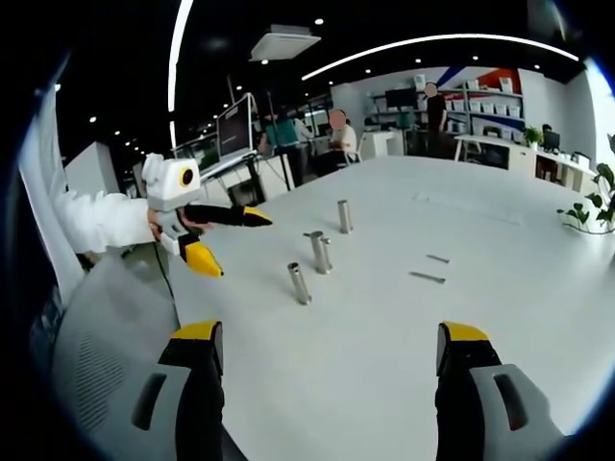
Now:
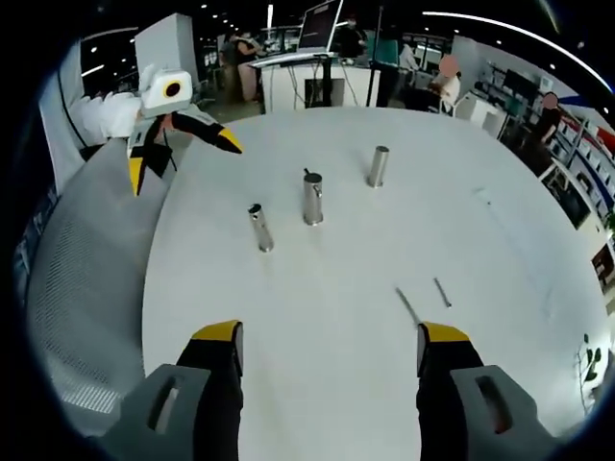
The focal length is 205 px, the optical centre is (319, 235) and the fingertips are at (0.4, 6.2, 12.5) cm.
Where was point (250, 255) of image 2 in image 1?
[298, 310]
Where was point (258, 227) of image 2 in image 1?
[298, 281]
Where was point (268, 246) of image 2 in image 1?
[308, 299]
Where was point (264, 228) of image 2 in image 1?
[302, 281]
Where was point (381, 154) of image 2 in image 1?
[342, 205]
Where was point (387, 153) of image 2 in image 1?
[346, 203]
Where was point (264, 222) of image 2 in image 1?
[301, 275]
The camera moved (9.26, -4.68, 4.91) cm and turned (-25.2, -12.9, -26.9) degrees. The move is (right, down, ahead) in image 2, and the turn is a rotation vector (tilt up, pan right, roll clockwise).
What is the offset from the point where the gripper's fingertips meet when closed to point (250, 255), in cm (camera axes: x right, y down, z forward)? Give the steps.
Match in image 1: (298, 310)
Lens distortion: small
Without the rotation = (298, 310) rotated by (25.2, 12.9, 26.9) degrees = (334, 213)
Shift in x = 334 - 250 = 84 px
Pixels from centre = 334 - 319 = 15 px
Depth = (focal length · move right - pixels from centre · move ahead) / shift = (205 · 9.26 - 15 · 4.91) / 84 = (1898.3 - 73.65) / 84 = 1824.65 / 84 = 21.7 cm
Right of the camera ≈ -7.8 cm
Down from the camera ≈ 2.3 cm
Offset = (right, down, depth) - fingertips = (-7.8, 2.3, 21.7) - (0.4, 6.2, 12.5) = (-8.2, -3.9, 9.2) cm
Between the fingers? no
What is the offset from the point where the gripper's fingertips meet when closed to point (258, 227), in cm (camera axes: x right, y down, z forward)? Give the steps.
Match in image 1: (298, 281)
Lens distortion: small
Without the rotation = (298, 281) rotated by (25.2, 12.9, 26.9) degrees = (346, 189)
Shift in x = 346 - 258 = 88 px
Pixels from centre = 346 - 319 = 27 px
Depth = (focal length · move right - pixels from centre · move ahead) / shift = (205 · 9.26 - 27 · 4.91) / 88 = (1898.3 - 132.57) / 88 = 1765.73 / 88 = 20.1 cm
Right of the camera ≈ -6.3 cm
Down from the camera ≈ -0.8 cm
Offset = (right, down, depth) - fingertips = (-6.3, -0.8, 20.1) - (0.4, 6.2, 12.5) = (-6.7, -7.0, 7.6) cm
Between the fingers? no
